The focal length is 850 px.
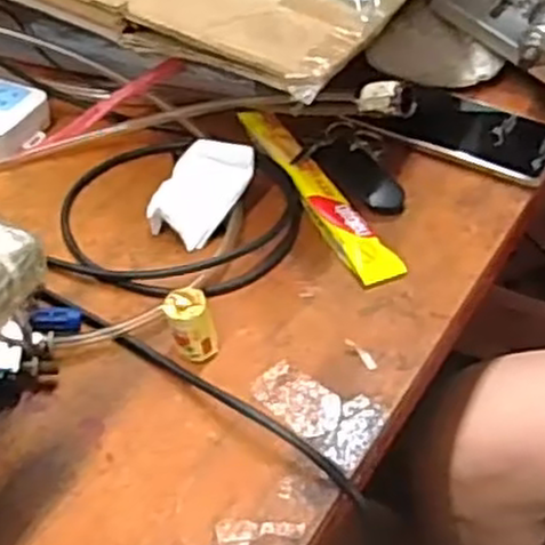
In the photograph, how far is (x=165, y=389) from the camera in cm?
49.3

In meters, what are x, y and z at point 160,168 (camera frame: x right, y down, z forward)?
(-0.088, -0.081, 0.652)

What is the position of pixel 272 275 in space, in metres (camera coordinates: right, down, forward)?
(-0.001, 0.002, 0.560)

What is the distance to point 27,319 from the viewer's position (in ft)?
1.62

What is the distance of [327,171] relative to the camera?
2.044 ft

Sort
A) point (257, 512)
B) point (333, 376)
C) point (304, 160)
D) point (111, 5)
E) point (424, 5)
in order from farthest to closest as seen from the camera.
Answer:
point (424, 5) → point (304, 160) → point (111, 5) → point (333, 376) → point (257, 512)

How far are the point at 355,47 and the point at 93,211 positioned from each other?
0.22m

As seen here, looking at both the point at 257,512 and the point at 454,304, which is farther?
the point at 454,304

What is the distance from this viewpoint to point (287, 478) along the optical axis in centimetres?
45.8

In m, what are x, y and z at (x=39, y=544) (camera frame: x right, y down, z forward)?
(-0.116, 0.134, 0.426)

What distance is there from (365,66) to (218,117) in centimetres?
14.9

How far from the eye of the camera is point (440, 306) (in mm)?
547

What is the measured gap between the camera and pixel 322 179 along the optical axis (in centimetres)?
61.4

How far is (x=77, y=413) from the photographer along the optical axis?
19.02 inches

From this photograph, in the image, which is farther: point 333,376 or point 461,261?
point 461,261

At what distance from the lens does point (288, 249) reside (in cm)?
57.8

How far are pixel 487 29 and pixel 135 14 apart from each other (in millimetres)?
303

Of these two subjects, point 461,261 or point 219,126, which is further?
point 219,126

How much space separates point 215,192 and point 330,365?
0.15 meters

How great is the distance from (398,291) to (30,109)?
1.056 ft

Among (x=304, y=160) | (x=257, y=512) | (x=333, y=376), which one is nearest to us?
(x=257, y=512)

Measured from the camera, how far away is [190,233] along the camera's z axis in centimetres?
57.5

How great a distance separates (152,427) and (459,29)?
0.43 m
